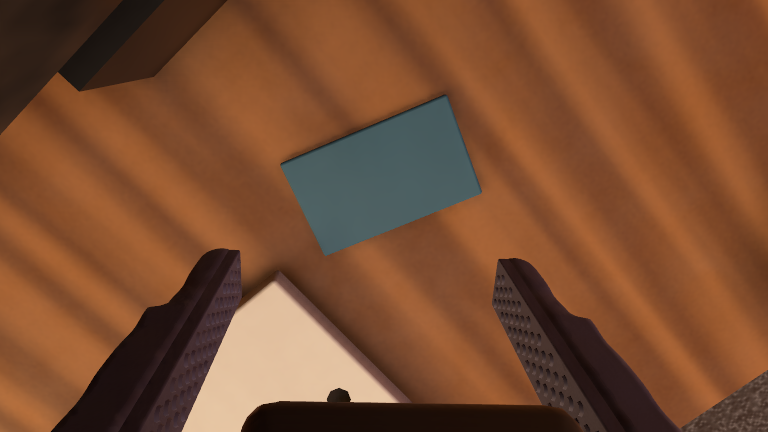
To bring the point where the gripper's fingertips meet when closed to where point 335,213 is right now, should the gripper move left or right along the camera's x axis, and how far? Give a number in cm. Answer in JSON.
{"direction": "left", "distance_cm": 2.1}

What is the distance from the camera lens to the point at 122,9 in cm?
17.2

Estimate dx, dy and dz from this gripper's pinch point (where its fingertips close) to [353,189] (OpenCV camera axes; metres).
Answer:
(-0.011, -0.033, 0.098)

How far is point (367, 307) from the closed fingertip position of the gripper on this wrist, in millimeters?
128

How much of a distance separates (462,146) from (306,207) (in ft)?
0.280

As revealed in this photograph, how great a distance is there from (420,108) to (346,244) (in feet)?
0.263

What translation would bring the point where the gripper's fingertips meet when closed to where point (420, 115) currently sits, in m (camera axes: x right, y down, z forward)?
(0.022, -0.069, 0.088)

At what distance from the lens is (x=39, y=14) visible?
0.307 feet

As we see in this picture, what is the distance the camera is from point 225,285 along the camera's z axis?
142 mm

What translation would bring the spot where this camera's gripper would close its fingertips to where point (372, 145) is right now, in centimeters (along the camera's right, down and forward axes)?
(-0.1, -5.5, 9.1)

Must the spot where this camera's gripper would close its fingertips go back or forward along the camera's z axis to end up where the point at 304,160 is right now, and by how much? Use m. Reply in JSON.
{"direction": "forward", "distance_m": 0.092}

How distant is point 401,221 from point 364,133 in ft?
0.164

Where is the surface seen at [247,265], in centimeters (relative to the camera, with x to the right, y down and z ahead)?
(-7.3, 2.7, 28.0)

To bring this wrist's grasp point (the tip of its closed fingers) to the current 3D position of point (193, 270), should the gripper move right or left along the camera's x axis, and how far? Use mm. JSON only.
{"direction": "left", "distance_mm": 49}

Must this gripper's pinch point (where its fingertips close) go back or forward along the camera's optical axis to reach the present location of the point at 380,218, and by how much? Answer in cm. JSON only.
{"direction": "forward", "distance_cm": 10.4}

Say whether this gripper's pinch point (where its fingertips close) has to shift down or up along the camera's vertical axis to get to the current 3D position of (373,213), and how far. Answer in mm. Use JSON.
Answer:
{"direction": "up", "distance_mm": 21}

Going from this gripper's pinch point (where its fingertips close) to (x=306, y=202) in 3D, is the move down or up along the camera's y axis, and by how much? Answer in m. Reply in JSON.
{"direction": "up", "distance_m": 0.027}

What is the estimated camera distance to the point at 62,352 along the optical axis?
292 millimetres

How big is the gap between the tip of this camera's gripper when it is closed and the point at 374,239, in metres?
0.111

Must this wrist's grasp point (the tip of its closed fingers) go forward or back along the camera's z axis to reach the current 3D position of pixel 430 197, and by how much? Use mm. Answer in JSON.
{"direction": "forward", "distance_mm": 102}
